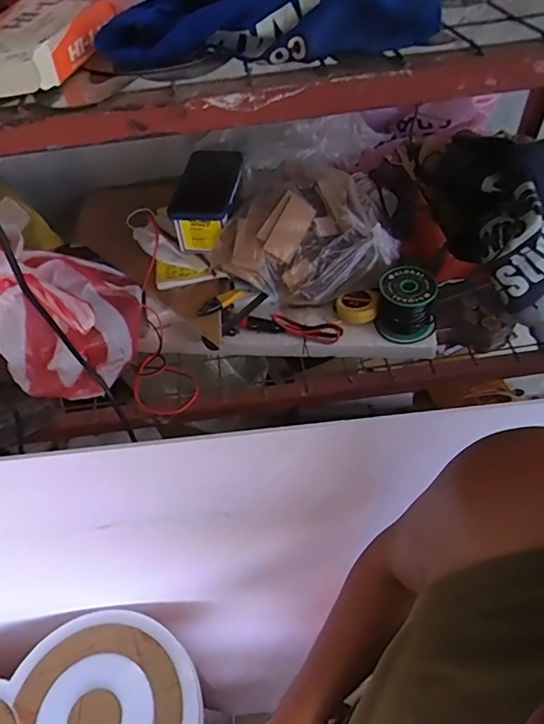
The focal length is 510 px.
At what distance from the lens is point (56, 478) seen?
1.820 ft

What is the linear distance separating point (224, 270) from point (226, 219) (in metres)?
0.075

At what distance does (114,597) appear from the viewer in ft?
2.501

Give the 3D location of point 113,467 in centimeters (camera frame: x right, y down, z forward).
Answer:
(-17.1, 11.3, 54.3)

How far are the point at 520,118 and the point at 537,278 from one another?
0.346 meters

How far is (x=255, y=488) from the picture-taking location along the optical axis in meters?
0.598

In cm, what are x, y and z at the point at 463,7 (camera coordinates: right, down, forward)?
(16.6, -30.7, 43.8)

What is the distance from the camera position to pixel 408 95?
0.371m

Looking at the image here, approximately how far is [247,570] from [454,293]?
1.633 feet

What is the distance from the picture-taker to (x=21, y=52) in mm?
342

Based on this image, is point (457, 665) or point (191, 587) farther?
point (191, 587)

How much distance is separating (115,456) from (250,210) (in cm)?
35.9

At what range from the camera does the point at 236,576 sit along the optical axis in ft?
2.494

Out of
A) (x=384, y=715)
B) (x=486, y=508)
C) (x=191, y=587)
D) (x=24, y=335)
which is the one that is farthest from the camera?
(x=191, y=587)

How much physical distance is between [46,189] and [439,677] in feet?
3.006

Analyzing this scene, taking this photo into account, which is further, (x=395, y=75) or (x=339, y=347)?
(x=339, y=347)

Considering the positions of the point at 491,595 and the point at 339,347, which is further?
the point at 339,347

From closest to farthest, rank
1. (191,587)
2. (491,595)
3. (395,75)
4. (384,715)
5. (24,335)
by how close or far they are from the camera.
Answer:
1. (491,595)
2. (384,715)
3. (395,75)
4. (24,335)
5. (191,587)

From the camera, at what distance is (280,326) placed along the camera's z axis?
67.9 centimetres

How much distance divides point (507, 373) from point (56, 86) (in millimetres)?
608

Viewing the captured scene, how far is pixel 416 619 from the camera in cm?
31.0

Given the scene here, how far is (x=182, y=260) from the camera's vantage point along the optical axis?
2.450ft

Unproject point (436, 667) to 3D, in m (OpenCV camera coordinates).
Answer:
(0.091, 0.169, 0.279)
